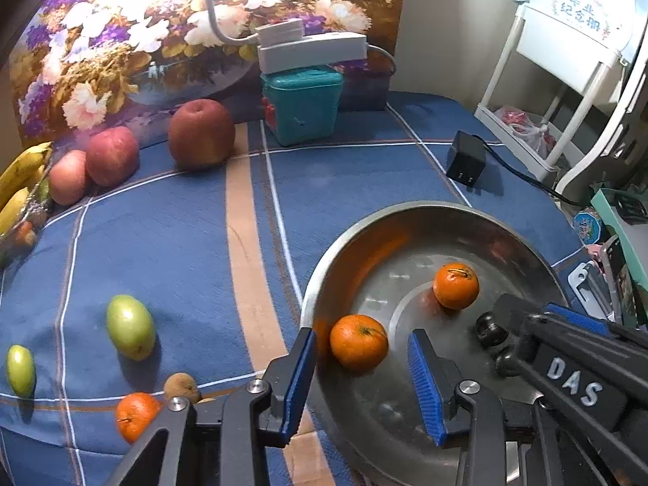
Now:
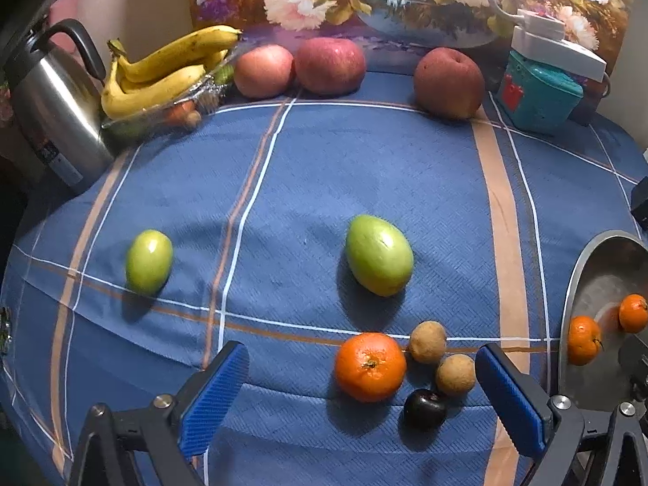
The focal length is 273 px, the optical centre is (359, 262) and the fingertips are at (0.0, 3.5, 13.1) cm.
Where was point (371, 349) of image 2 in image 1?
[127, 407]
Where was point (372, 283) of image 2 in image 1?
[125, 352]
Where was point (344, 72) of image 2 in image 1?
[116, 161]
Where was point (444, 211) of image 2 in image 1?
[179, 270]
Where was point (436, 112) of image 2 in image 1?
[191, 167]
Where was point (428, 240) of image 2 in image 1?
[168, 301]
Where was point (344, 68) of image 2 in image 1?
[114, 157]
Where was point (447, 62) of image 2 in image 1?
[183, 118]
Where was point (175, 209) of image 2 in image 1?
[29, 323]
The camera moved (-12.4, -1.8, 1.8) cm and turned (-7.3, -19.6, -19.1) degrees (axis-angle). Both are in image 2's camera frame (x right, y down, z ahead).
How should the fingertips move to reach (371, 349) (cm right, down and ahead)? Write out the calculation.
In image 1: (127, 407)
Lens distortion: too large to triangulate
Depth ≈ 13.7 cm
Right of the camera = (x - centre x) * depth / focal length = (371 - 359) * 13.7 / 273 = 0.6 cm
Down from the camera = (y - centre y) * depth / focal length = (349 - 262) * 13.7 / 273 = 4.4 cm
From the fingertips = (right, down, depth) - fingertips = (0.6, 4.4, 13.7) - (0.0, 3.5, 13.1) = (0.6, 0.9, 0.6) cm
Would the fingertips close on that exact spot? maybe
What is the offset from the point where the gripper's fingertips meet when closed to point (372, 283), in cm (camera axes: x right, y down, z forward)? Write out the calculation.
In image 1: (125, 352)
Lens distortion: too large to triangulate
Depth ≈ 15.9 cm
Right of the camera = (x - centre x) * depth / focal length = (372 - 359) * 15.9 / 273 = 0.8 cm
Down from the camera = (y - centre y) * depth / focal length = (283 - 262) * 15.9 / 273 = 1.2 cm
From the fingertips = (right, down, depth) - fingertips = (0.8, 1.2, 15.9) - (0.0, 3.5, 13.1) = (0.8, -2.3, 2.8) cm
Would the fingertips close on that exact spot? no
